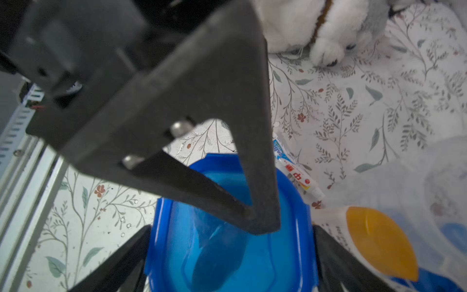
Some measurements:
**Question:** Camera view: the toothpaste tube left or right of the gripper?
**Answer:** right

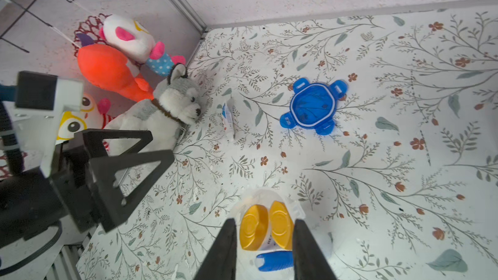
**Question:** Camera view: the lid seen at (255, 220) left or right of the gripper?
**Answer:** left

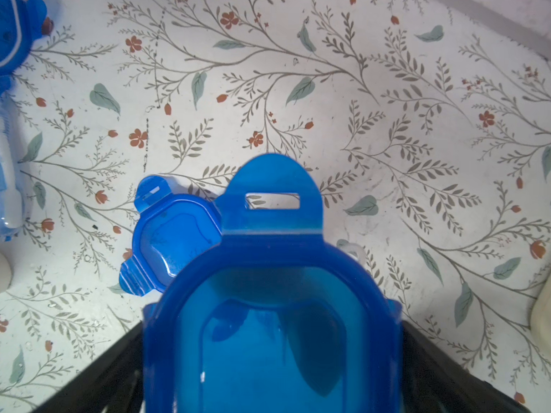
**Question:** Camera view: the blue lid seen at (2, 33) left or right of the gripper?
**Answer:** left

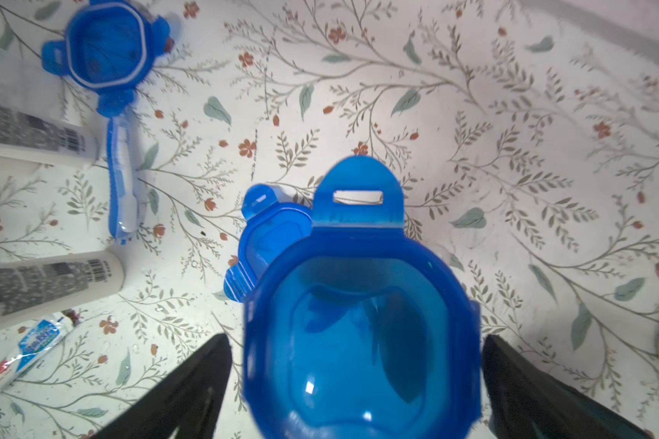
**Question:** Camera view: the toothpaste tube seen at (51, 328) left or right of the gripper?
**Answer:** left

